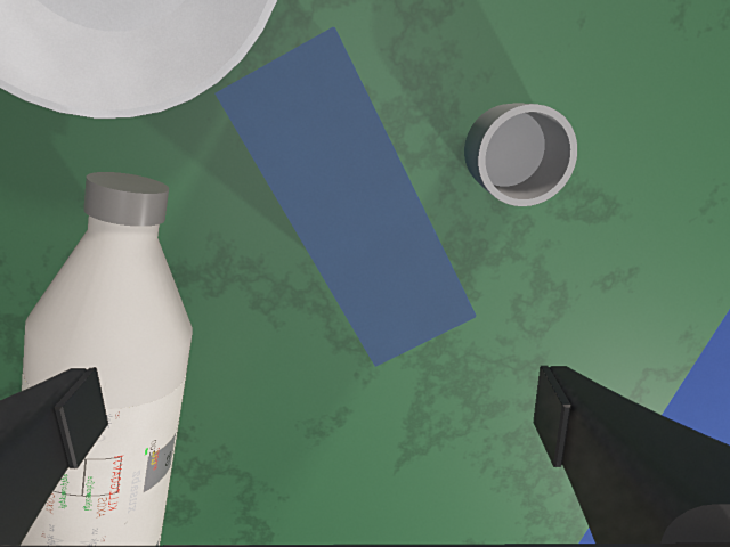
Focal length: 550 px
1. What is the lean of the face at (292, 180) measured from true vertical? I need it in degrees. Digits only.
90
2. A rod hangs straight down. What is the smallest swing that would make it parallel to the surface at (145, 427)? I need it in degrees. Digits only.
44
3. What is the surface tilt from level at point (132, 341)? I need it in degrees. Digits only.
40
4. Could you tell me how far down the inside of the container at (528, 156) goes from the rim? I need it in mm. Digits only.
26
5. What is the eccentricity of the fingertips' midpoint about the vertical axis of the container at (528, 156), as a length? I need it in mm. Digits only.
92
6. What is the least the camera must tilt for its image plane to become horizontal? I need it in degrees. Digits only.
20
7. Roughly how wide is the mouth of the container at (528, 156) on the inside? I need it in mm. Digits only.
36
